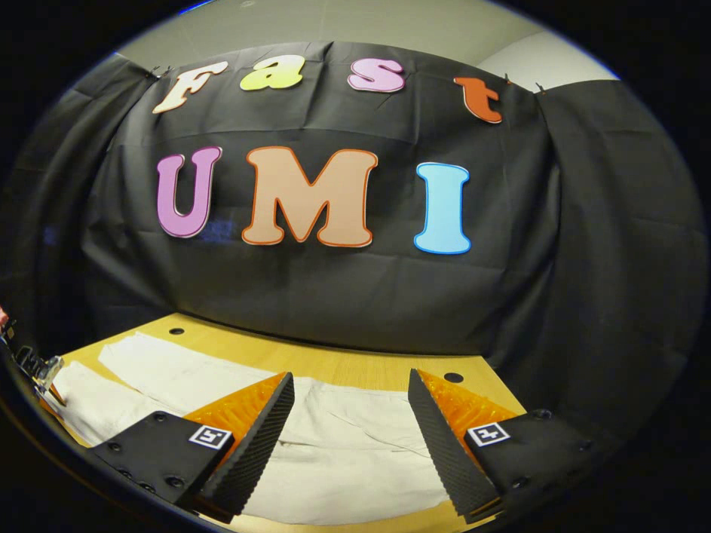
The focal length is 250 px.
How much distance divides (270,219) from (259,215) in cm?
3.2

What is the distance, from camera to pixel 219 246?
23.33 inches

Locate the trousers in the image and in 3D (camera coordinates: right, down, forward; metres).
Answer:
(350, 445), at (-0.007, 0.320, 0.280)

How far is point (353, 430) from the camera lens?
322mm

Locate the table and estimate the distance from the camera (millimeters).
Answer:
(334, 367), 551 millimeters

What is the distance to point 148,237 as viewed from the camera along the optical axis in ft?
1.850

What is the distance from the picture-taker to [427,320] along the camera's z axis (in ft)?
2.057

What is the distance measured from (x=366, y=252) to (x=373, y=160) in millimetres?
278

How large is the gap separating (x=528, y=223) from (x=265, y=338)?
904 mm

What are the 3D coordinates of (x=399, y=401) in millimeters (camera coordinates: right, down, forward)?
(93, 313, 418)

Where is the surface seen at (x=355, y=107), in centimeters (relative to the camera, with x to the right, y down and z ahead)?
(0.3, -52.1, 55.5)

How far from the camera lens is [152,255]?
1.904ft

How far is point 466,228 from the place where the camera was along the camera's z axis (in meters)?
0.607

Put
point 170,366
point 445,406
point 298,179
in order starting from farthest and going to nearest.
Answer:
1. point 298,179
2. point 170,366
3. point 445,406

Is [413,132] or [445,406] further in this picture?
[413,132]

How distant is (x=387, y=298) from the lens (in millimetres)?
623

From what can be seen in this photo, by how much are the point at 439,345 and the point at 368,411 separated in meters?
0.345

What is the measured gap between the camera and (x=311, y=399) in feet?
1.319

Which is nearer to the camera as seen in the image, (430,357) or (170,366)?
(170,366)
